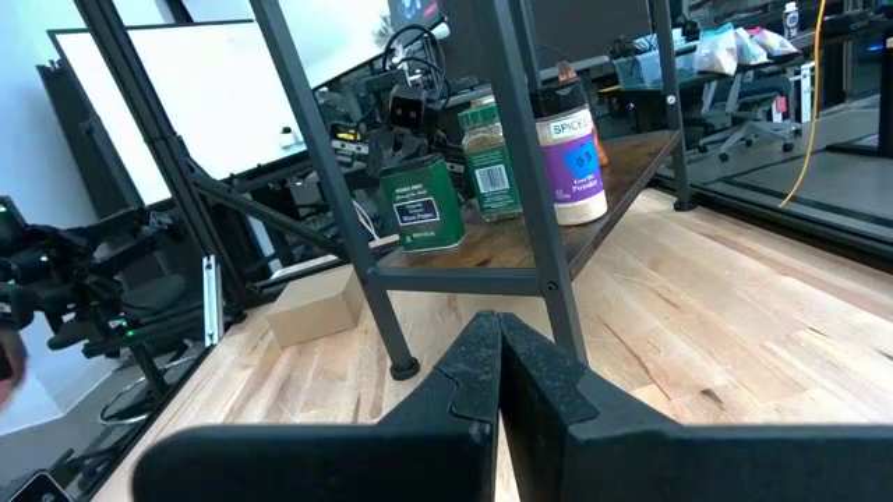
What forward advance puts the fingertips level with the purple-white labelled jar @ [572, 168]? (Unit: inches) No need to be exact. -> Roughly 10 in.
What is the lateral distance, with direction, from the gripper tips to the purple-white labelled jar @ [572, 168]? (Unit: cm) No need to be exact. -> 8 cm to the right.
